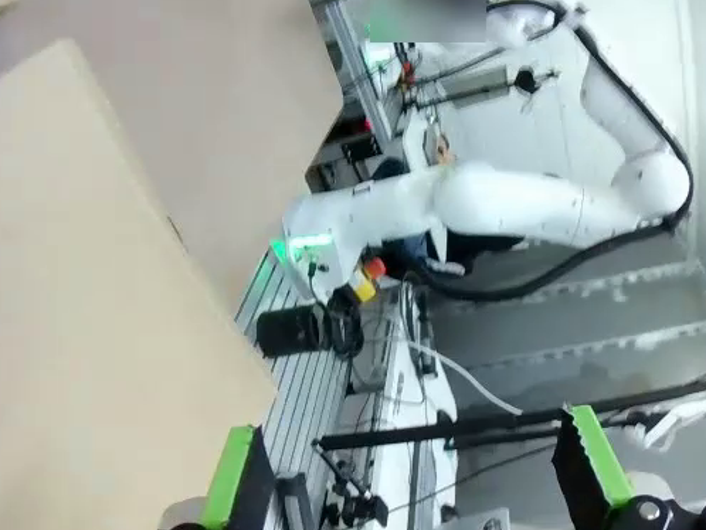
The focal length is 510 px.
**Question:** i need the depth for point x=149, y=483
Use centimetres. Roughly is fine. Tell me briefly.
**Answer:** Somewhere near 24cm.

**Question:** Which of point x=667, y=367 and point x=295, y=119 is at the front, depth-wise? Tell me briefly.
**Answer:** Point x=295, y=119 is in front.

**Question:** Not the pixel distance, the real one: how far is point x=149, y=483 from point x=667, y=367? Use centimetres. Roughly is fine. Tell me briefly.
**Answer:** 354cm or so.

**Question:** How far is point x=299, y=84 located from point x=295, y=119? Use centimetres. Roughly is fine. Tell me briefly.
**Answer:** Roughly 8cm in a straight line.

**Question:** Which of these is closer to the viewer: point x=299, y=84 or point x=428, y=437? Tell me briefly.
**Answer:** The nearer one is point x=428, y=437.

